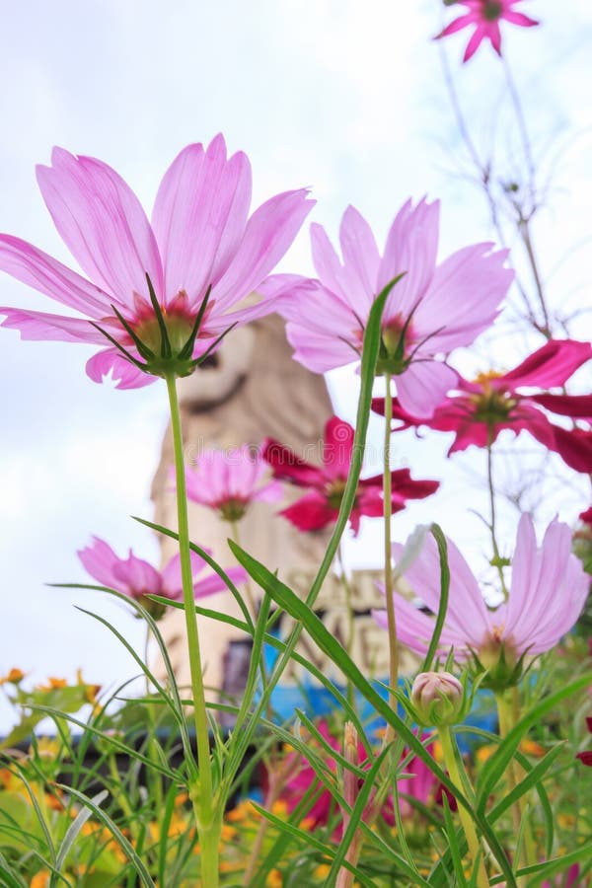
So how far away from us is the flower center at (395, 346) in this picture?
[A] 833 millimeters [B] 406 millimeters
[B] 406 millimeters

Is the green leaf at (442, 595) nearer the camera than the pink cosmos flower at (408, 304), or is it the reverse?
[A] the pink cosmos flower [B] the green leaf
[B] the green leaf

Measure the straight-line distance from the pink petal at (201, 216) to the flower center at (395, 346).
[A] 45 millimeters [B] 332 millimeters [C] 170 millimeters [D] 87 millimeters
[D] 87 millimeters

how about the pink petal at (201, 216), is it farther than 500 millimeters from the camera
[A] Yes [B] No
[B] No

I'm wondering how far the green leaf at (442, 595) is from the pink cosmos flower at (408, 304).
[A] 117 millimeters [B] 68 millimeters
[A] 117 millimeters

